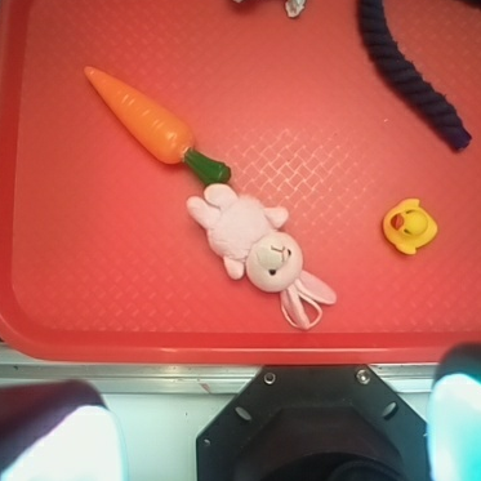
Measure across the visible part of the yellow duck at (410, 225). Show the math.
Physical span ≈ 3.0 cm
Edge pixels: (389, 241), (427, 213)
Span in the image = sqrt((427 - 389)^2 + (241 - 213)^2) = 47 px
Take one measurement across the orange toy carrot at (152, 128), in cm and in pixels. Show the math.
Physical span ≈ 2.6 cm
Edge pixels: (140, 142), (168, 112)
Span in the image = sqrt((168 - 140)^2 + (142 - 112)^2) = 41 px
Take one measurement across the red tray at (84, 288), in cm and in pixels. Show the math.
Physical span ≈ 24.2 cm
Edge pixels: (283, 13), (283, 361)
Span in the image = 361 - 13 = 348 px
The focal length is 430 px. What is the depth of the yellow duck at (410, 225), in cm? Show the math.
Depth = focal length * physical span / span in the image = 430 * 3.0 / 47 = 27.4 cm
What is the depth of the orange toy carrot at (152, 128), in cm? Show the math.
Depth = focal length * physical span / span in the image = 430 * 2.6 / 41 = 27.3 cm
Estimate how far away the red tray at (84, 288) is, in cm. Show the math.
Depth = focal length * physical span / span in the image = 430 * 24.2 / 348 = 29.9 cm
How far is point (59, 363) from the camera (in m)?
0.28
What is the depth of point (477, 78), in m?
0.30
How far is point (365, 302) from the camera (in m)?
0.28
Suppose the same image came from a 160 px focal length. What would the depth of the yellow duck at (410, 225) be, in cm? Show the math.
Depth = focal length * physical span / span in the image = 160 * 3.0 / 47 = 10.2 cm
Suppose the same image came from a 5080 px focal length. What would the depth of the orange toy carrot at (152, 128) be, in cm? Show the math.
Depth = focal length * physical span / span in the image = 5080 * 2.6 / 41 = 322.1 cm
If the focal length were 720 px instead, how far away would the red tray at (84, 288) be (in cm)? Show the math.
Depth = focal length * physical span / span in the image = 720 * 24.2 / 348 = 50.1 cm
